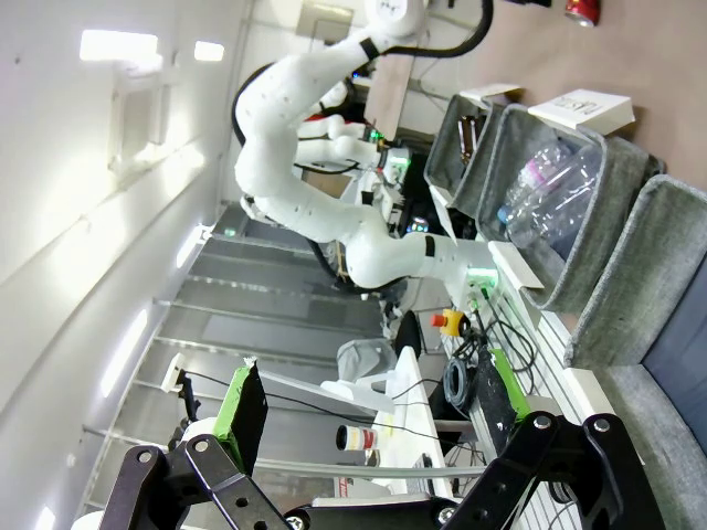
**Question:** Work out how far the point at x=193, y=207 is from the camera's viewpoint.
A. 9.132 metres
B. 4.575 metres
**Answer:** B.

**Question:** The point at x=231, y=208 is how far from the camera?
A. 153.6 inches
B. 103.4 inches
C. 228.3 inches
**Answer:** C.

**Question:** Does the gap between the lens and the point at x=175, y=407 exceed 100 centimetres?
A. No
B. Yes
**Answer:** B.

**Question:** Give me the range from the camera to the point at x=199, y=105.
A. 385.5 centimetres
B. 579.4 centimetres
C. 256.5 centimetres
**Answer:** A.

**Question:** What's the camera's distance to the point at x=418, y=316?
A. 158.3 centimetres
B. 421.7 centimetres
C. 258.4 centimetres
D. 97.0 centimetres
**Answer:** C.

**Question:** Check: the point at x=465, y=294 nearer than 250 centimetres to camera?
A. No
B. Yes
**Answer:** B.

